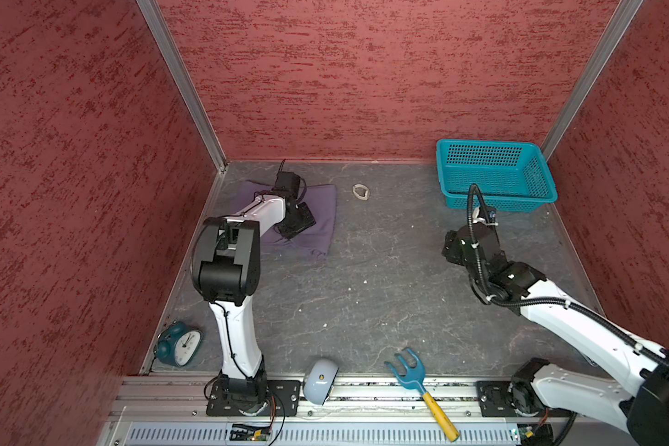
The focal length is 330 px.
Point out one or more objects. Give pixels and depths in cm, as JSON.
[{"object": "grey computer mouse", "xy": [319, 379], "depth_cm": 69.6}, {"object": "beige rubber band", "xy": [365, 197], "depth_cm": 111.7}, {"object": "blue toy rake yellow handle", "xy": [414, 376], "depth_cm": 76.7}]
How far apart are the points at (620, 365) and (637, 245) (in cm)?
51.3
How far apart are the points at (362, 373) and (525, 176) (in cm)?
84.1
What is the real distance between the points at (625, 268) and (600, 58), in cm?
58.4
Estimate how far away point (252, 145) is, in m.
1.222
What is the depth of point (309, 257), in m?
0.992
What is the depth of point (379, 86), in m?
1.017
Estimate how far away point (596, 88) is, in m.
0.984
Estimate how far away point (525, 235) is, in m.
1.046
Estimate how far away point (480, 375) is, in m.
0.795
